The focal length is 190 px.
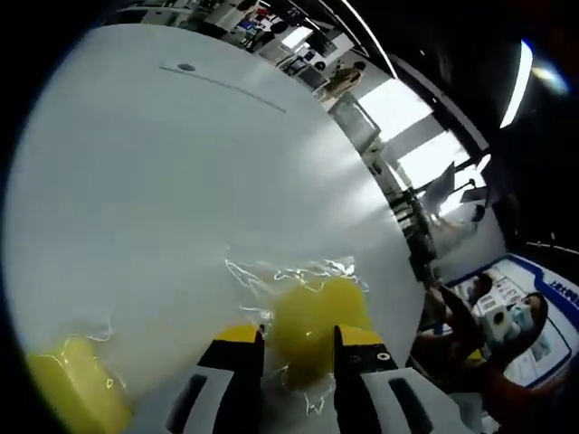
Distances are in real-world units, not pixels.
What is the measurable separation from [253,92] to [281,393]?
1.511 feet

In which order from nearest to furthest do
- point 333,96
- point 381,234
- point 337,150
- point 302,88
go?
1. point 381,234
2. point 337,150
3. point 302,88
4. point 333,96

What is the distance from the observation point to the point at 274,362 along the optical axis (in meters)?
0.107

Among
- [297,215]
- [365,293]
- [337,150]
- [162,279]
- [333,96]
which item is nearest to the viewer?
[162,279]

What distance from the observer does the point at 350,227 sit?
0.995 feet

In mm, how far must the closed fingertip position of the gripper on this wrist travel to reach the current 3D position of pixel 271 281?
32

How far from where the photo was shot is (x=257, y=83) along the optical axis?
35.0 cm

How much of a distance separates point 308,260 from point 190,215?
119 mm

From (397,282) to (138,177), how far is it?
447mm

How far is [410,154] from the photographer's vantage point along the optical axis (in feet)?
11.552

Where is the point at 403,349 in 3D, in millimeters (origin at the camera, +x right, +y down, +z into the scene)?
(192, 211, 264)

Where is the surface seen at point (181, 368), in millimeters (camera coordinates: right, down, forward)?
(-66, 76, 72)

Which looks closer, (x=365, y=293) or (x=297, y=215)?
(x=297, y=215)

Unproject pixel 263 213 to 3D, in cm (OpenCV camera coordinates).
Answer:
(-3.3, -1.9, 17.8)

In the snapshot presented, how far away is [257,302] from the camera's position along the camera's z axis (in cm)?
12.8

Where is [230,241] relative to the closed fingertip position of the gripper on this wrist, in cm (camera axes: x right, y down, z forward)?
(-4.9, -4.4, 1.5)

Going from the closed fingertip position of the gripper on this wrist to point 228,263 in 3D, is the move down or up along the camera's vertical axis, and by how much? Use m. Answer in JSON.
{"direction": "up", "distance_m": 0.029}

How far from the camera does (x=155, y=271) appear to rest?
8.9 centimetres

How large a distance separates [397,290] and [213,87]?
1.664 feet

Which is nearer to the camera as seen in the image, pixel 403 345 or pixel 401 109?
pixel 403 345

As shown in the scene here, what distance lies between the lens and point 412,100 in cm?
319.5

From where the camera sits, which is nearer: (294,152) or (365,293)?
(365,293)

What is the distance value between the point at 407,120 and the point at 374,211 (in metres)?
4.613

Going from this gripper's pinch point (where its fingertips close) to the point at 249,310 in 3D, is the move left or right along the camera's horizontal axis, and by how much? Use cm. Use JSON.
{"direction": "left", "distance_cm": 3.2}

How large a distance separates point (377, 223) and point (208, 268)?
403mm

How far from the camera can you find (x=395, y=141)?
12.132 feet

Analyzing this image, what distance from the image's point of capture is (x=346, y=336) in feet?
0.297
